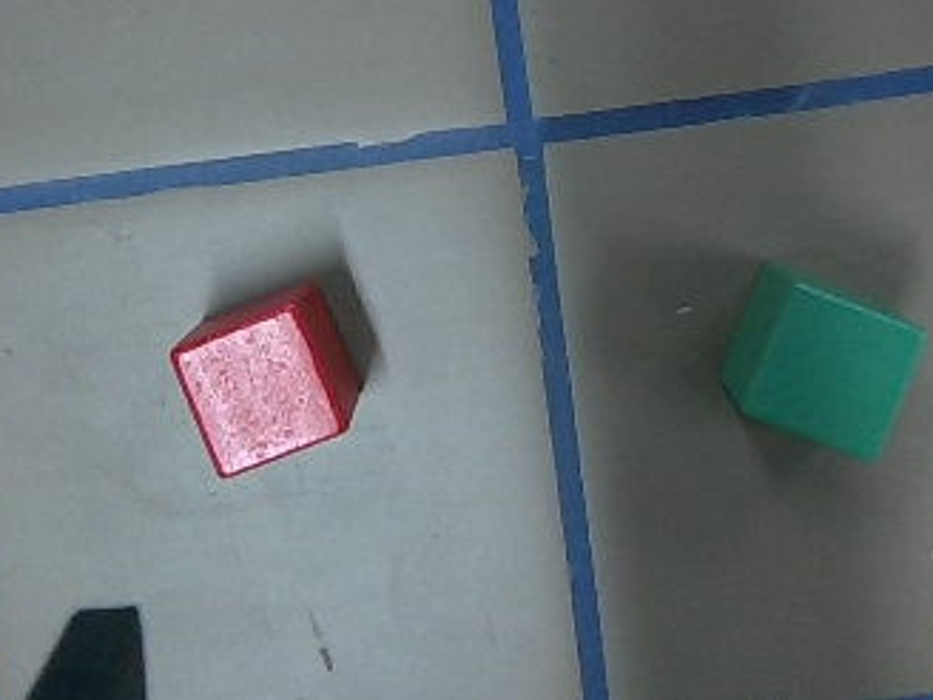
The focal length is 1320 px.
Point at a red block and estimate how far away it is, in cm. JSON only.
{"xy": [271, 379], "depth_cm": 45.7}
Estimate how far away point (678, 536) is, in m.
0.504
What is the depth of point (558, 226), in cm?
49.7
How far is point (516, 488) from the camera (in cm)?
50.6
